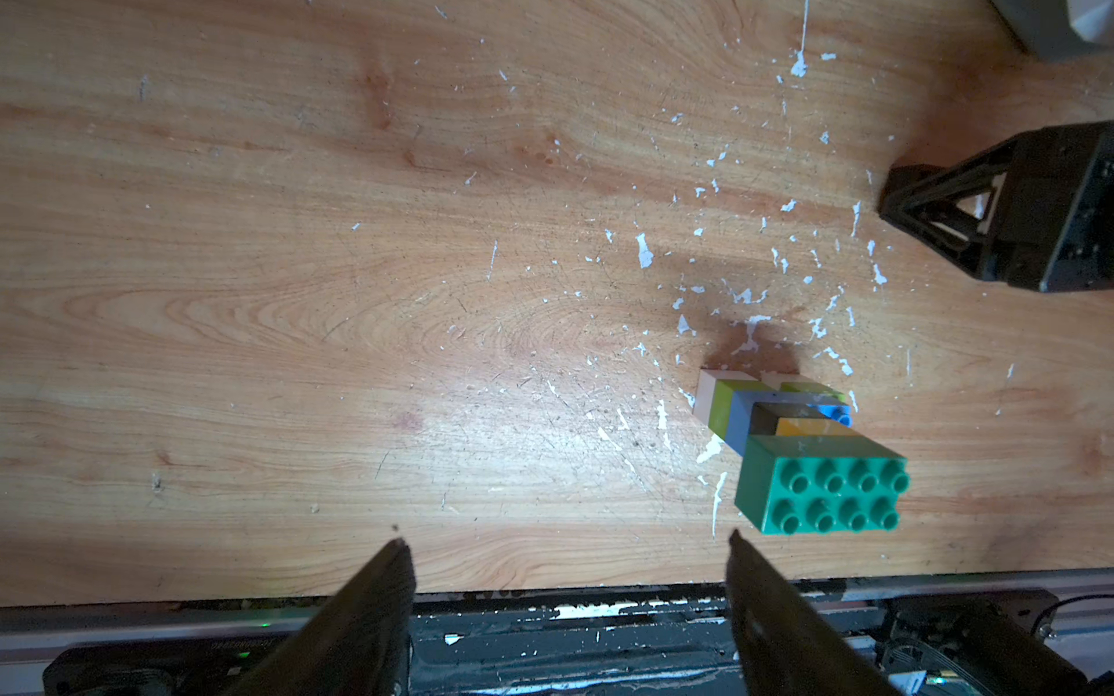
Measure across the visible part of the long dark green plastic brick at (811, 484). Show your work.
Real size ≈ 6.7 cm
Opposite edges: (739, 484), (908, 486)
Apparent size = √((908 − 739)² + (486 − 484)²) = 169 px
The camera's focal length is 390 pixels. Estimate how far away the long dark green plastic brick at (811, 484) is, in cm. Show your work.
Depth = focal length × real size / apparent size = 390 × 6.7 / 169 = 15.5 cm
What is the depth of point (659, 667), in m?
0.317
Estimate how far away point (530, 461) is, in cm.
25.8
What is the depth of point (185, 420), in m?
0.216
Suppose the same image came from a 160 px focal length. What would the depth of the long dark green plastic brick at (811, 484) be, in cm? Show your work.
Depth = focal length × real size / apparent size = 160 × 6.7 / 169 = 6.3 cm
